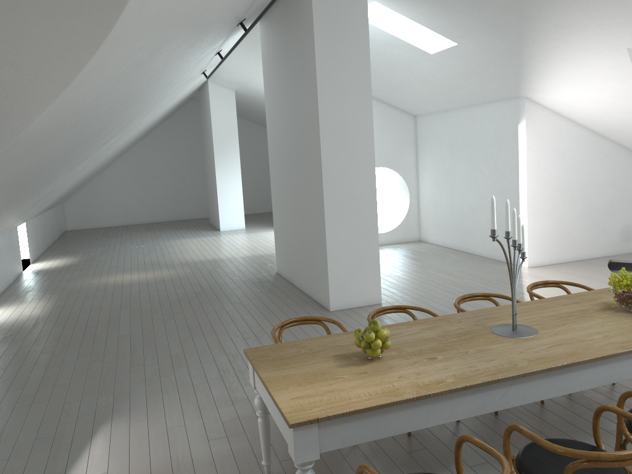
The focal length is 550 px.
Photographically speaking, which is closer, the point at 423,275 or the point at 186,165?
the point at 423,275

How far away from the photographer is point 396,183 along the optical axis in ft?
85.0

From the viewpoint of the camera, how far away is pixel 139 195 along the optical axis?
1835cm

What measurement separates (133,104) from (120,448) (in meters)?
3.72

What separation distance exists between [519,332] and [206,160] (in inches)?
565

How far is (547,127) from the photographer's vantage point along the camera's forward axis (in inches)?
329

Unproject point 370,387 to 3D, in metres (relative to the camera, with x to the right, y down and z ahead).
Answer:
(0.26, 0.81, 2.65)

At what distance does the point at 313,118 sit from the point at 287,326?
3362 millimetres

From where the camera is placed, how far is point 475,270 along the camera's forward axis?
8525 mm

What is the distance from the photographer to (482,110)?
921cm

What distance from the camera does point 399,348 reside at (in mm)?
3144

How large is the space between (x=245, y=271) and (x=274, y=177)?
5.95ft

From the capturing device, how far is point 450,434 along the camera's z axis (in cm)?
371

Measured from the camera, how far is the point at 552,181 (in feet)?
27.9

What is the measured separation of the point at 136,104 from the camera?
6.39 metres

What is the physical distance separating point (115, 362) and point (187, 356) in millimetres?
712

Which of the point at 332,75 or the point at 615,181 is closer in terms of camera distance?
the point at 332,75

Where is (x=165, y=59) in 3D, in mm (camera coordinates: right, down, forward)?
(-1284, -1370, 4655)

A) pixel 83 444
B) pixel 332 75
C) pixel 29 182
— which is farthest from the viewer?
pixel 332 75

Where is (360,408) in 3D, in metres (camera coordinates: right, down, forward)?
(0.20, 0.84, 2.44)

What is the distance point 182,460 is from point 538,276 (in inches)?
237

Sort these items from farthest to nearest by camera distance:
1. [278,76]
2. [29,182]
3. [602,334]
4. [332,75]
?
[278,76] → [332,75] → [29,182] → [602,334]

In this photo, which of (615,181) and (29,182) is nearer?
(29,182)
